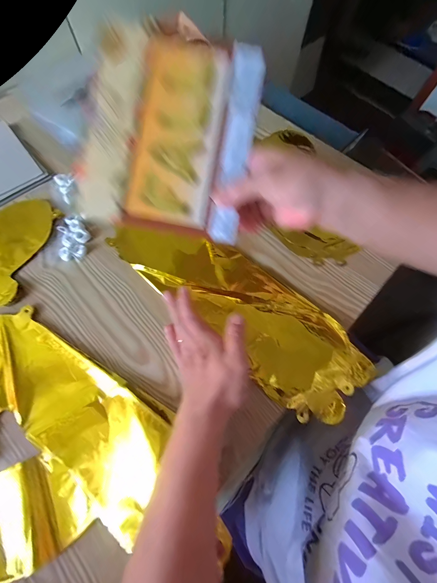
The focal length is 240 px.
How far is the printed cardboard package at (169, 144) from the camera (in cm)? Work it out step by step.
Opposite edges: (148, 19), (112, 225)
Actual size ≈ 20.3 cm
Size in the image = √((148 − 112)² + (225 − 19)²) = 209 px
Depth = focal length × actual size ÷ size in the image = 240 × 20.3 ÷ 209 = 23.3 cm
